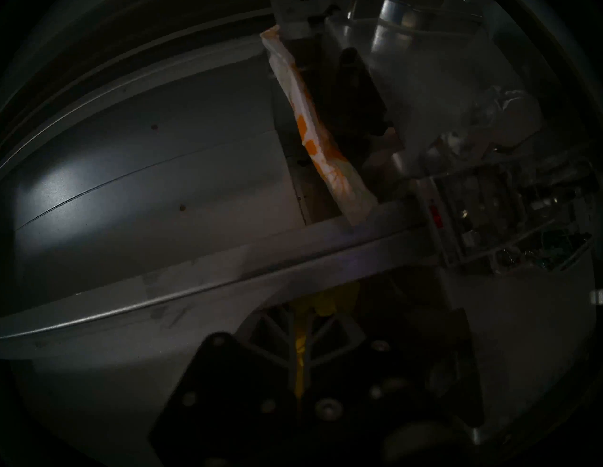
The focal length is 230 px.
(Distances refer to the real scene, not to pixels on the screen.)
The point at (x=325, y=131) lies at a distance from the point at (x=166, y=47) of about 0.105 metres.
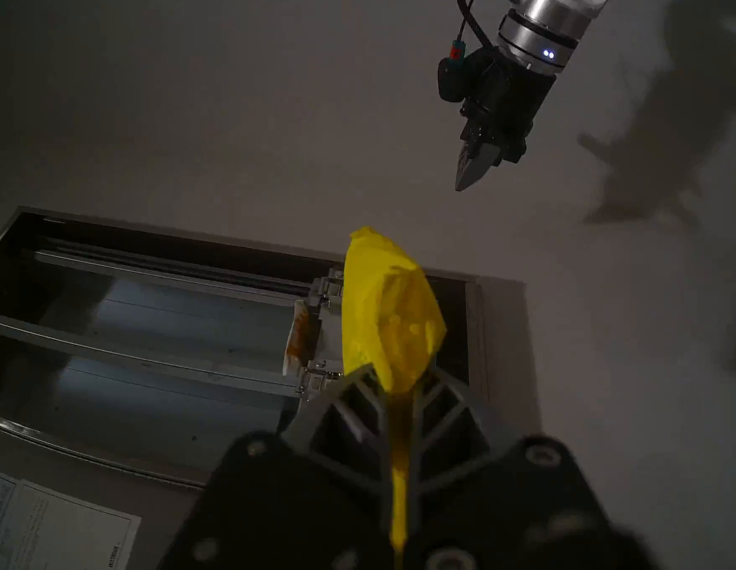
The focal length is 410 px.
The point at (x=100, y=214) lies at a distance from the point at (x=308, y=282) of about 0.362 metres.
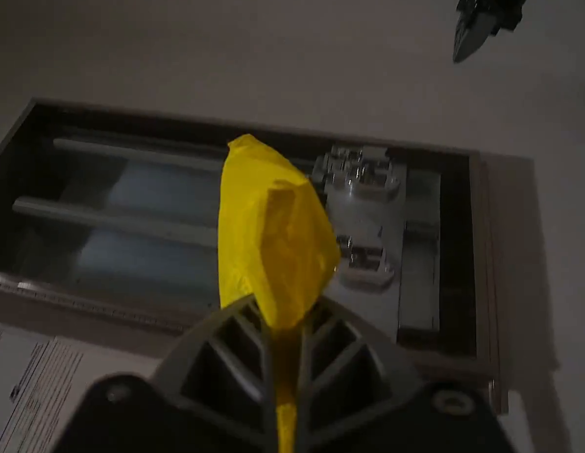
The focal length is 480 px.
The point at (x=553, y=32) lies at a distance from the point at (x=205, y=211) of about 0.630 metres.
